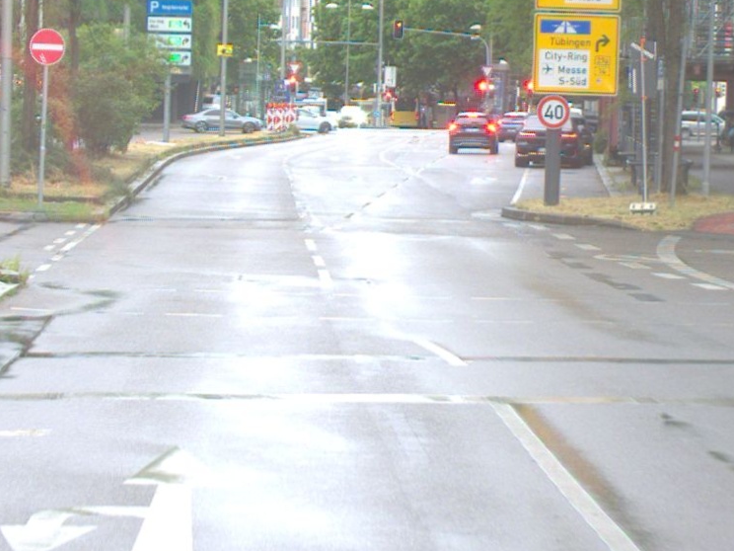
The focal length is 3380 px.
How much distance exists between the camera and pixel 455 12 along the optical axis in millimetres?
59713

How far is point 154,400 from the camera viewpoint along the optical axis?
20165mm

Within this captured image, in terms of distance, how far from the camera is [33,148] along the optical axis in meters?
62.3

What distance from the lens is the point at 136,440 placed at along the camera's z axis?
17483 mm

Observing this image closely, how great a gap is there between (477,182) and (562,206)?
98.8 inches

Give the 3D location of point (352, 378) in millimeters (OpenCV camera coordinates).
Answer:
(-93, 665, 22052)

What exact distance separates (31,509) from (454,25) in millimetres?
45580

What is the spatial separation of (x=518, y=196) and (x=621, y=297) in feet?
85.8

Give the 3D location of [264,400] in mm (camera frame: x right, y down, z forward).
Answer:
(-626, 759, 20693)

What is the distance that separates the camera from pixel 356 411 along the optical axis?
19.7m

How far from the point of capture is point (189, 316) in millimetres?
28752

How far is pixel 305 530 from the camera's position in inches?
554

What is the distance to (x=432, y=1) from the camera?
59727 millimetres

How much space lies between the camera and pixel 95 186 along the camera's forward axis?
2360 inches

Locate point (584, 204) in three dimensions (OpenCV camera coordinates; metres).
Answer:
(3.72, -1.21, 57.84)
